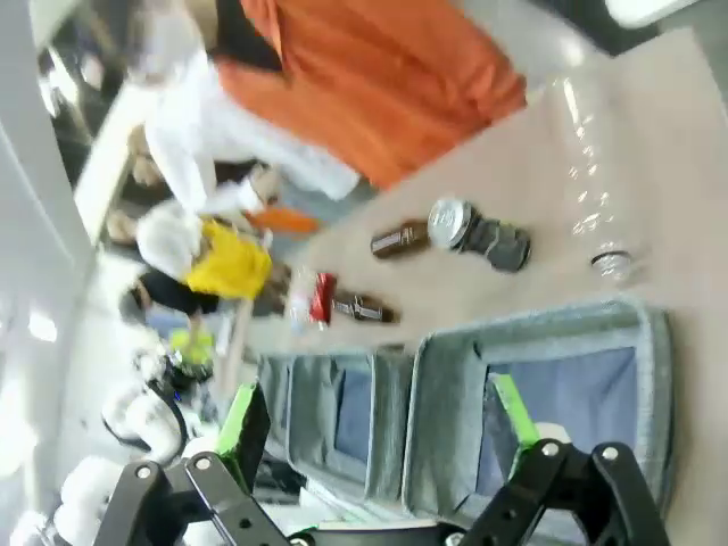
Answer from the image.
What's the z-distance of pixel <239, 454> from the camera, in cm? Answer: 11.0
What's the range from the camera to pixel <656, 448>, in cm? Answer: 23.4
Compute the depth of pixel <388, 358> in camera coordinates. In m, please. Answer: 0.564
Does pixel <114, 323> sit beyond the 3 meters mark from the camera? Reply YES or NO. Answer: YES
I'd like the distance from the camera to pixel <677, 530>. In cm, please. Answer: 23.0
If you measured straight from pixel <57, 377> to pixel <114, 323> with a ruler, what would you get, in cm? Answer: 110.5
